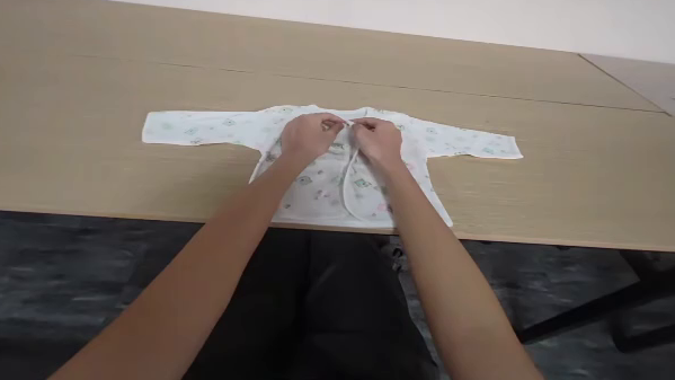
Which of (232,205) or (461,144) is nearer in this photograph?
(232,205)

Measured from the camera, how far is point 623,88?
0.875 meters

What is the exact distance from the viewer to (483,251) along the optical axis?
1.382m

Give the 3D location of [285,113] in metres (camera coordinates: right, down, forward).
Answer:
(-0.083, -0.158, 0.542)

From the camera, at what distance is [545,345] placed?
4.029ft

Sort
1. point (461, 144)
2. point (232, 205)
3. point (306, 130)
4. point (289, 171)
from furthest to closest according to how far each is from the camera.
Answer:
point (461, 144), point (306, 130), point (289, 171), point (232, 205)

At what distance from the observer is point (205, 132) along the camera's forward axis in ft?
1.639

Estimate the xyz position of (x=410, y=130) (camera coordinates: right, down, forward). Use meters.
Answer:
(0.120, -0.126, 0.562)

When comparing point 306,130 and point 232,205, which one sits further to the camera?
point 306,130

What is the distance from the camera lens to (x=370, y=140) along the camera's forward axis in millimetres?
459

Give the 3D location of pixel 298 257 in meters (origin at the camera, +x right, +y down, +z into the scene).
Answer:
(-0.065, 0.140, 0.659)

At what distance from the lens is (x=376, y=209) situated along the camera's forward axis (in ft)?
1.481

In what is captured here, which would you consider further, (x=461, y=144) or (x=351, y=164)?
(x=461, y=144)

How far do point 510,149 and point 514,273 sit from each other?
3.176 ft

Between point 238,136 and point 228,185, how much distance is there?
4.27 inches

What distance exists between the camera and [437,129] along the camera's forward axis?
22.86 inches

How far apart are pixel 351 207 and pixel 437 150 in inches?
7.69

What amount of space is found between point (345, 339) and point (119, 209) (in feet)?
1.196

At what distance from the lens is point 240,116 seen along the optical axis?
1.727 ft

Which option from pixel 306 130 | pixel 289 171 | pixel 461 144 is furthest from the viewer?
pixel 461 144

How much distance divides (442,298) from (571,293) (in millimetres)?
1259

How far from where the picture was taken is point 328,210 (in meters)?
0.435

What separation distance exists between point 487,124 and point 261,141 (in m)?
0.410
